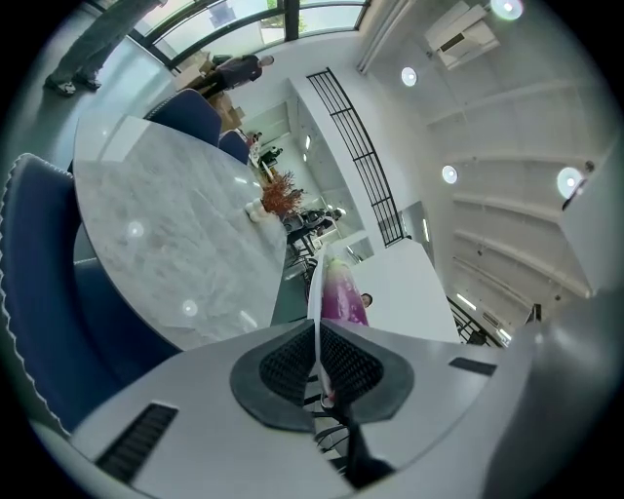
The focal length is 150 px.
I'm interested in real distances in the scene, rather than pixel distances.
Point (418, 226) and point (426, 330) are 4.54m apart.
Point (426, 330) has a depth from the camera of 2.16m.
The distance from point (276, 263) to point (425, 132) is 6.37m.
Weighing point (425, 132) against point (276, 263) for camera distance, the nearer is point (276, 263).
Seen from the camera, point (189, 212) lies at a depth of 0.29m.
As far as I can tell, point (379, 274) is 4.08m from the camera.
